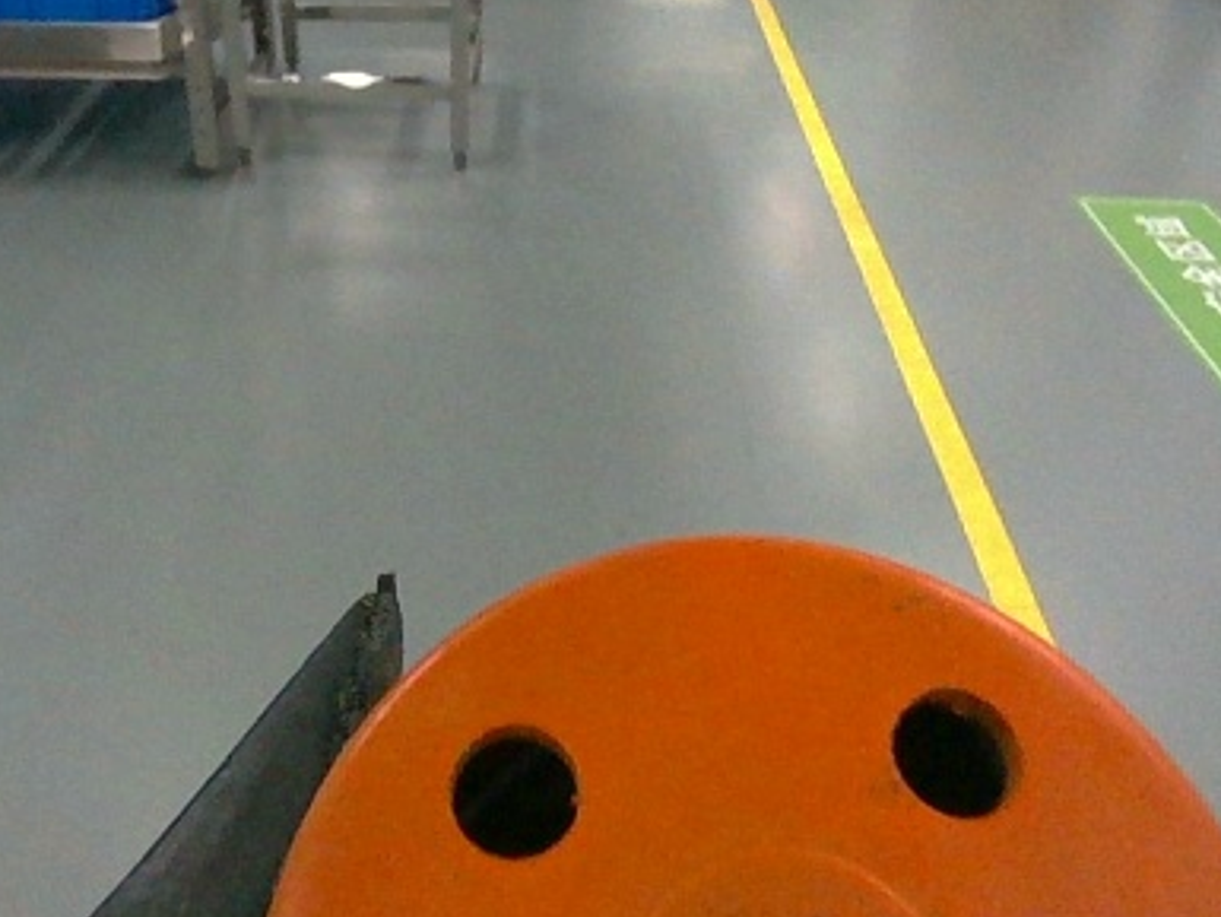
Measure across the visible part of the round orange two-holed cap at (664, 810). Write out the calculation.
True size ≈ 5.1 cm
Opposite edges: (312, 810), (1206, 810)
Size in pixels = 1206 - 312 = 894 px
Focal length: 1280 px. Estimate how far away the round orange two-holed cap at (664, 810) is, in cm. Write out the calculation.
Depth = focal length · true size / size in pixels = 1280 · 5.1 / 894 = 7.3 cm
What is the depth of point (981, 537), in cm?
171.5
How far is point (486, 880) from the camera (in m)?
0.072
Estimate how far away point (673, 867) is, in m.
0.073
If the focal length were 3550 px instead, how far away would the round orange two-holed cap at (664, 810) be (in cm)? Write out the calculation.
Depth = focal length · true size / size in pixels = 3550 · 5.1 / 894 = 20.3 cm
